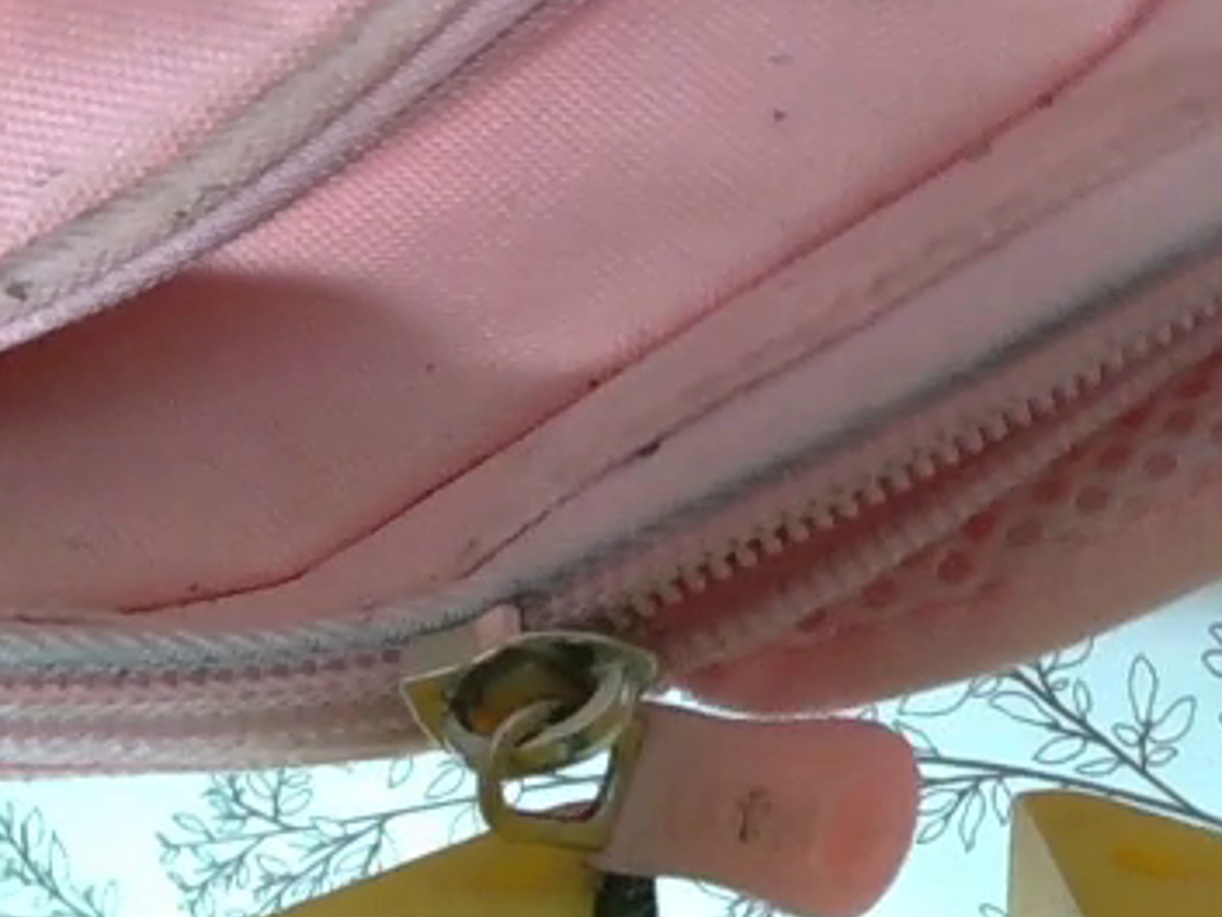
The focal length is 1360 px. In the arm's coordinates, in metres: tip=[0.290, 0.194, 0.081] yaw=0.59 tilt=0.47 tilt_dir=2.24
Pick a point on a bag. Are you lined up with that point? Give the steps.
Bag: at (821, 102)
Going straight down, the gripper lands at: (829, 859)
Offset right in the picture ≈ 0.000 m
Offset up in the picture ≈ 0.052 m
Picture right, in the arm's axes = (cos(yaw), sin(yaw)) = (cos(0.59), sin(0.59)) = (0.831, 0.556)
Picture up, in the arm's axes = (-sin(yaw), cos(yaw)) = (-0.556, 0.831)
Move = offset right * picture right + offset up * picture up = 0.000 * (0.831, 0.556) + 0.052 * (-0.556, 0.831) = (-0.029, 0.043) m
Target = tip + move = (0.290, 0.194) + (-0.029, 0.043) = (0.261, 0.237) m
Length of the move = sqrt((-0.029)^2 + 0.043^2) = 0.052 m
Lined up (within 0.02 m)? 0.052 >= 0.02, so no
